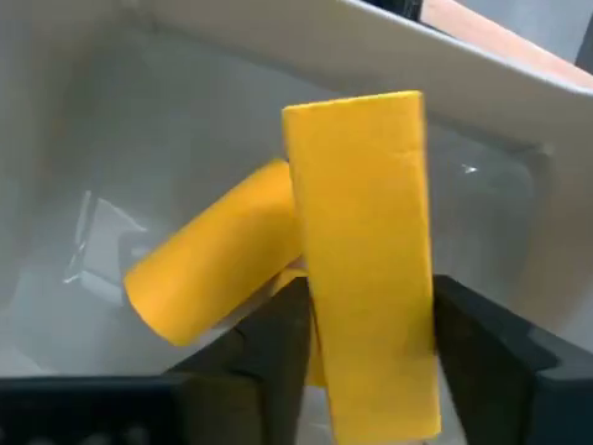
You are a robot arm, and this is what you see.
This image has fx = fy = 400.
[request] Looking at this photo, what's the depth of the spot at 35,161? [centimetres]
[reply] ~14.9 centimetres
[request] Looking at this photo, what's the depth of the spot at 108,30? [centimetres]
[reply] ~13.7 centimetres
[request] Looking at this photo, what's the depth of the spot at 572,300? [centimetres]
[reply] ~13.6 centimetres
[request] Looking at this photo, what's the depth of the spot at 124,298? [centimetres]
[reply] ~15.5 centimetres
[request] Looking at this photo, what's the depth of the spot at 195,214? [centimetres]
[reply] ~15.5 centimetres
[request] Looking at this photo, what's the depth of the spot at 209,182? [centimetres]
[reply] ~15.5 centimetres
